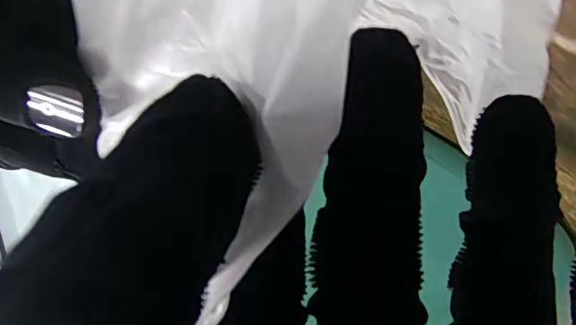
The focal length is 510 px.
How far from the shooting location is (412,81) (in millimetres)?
114

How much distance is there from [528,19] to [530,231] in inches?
2.83

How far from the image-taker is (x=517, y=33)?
6.17 inches

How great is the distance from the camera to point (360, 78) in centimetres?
11.3

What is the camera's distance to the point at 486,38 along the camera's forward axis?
16.8 cm

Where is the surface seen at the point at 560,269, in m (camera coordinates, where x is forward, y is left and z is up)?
(0.257, -0.145, -0.057)

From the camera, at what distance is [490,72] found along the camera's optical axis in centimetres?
18.1

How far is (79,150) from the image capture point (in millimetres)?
190

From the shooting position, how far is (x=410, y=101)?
114 mm

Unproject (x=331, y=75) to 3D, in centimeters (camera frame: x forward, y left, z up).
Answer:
(10.9, -1.0, 1.8)

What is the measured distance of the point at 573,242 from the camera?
27.0 centimetres

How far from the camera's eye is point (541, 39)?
15.2cm

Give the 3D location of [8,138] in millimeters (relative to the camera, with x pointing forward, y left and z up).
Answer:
(192, 99, 8)
